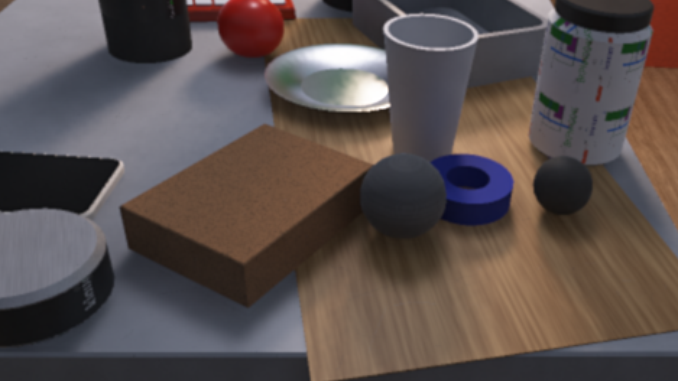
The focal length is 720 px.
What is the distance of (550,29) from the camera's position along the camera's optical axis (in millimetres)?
525

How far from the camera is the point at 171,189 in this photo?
0.470m

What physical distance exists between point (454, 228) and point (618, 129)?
164 millimetres

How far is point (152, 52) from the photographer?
0.701 meters

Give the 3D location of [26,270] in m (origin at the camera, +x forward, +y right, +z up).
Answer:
(0.408, -0.161, -0.042)

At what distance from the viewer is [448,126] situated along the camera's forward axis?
54.3 cm

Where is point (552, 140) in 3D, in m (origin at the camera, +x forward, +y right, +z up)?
(0.552, 0.169, 0.040)

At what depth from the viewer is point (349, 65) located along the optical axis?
2.286 feet

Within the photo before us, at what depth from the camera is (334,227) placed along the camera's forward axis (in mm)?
480

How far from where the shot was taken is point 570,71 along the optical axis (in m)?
0.516

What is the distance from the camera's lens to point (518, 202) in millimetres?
517

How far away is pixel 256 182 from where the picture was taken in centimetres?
47.7

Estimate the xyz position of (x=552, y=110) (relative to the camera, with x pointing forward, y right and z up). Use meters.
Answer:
(0.541, 0.166, 0.063)

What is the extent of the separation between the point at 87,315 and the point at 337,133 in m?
0.254

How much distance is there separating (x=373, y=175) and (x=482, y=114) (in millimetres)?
209

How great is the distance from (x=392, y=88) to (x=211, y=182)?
0.496ft
